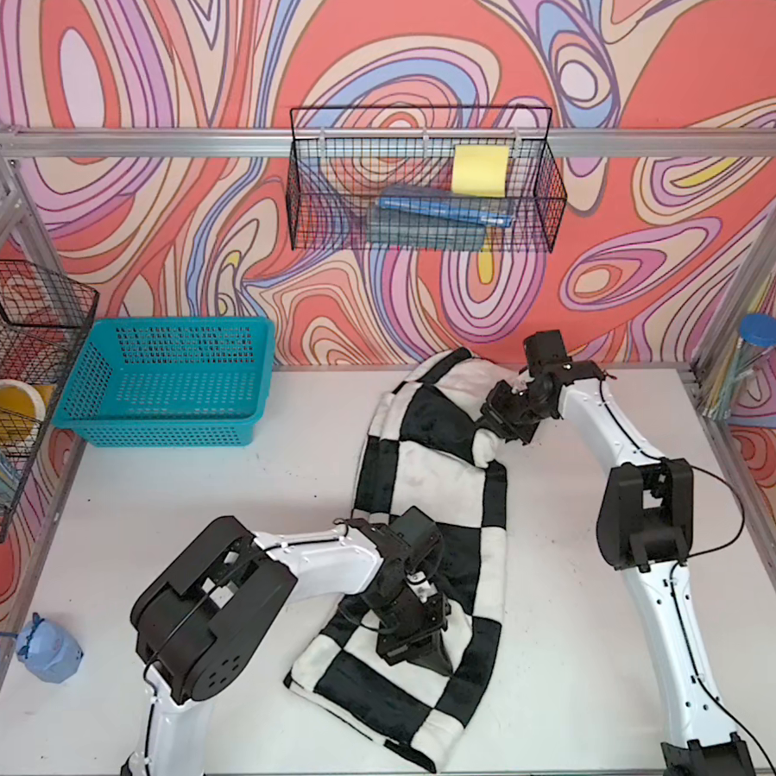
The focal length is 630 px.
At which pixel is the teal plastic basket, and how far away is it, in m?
(136, 383), 1.202 m
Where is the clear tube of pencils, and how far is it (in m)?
(759, 333), 1.020 m
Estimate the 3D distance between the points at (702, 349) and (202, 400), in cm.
97.2
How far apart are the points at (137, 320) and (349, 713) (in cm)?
78.4
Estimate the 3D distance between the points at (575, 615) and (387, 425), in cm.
42.9
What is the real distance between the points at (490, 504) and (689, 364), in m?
0.558
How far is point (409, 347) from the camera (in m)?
1.239
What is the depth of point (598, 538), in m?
0.783
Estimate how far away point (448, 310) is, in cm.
117.1
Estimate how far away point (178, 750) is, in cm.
58.7
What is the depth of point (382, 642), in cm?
82.0
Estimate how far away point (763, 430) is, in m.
1.086
